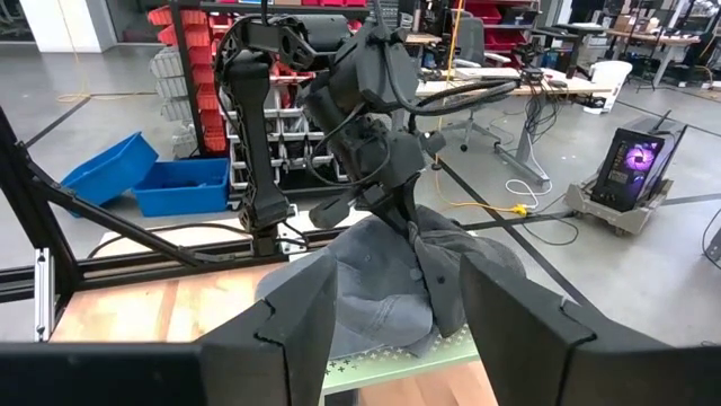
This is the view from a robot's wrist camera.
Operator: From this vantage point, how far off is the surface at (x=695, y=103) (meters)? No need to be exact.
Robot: 5.5
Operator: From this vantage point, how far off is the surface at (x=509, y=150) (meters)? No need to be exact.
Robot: 3.7
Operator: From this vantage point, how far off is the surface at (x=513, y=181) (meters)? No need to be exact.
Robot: 3.2
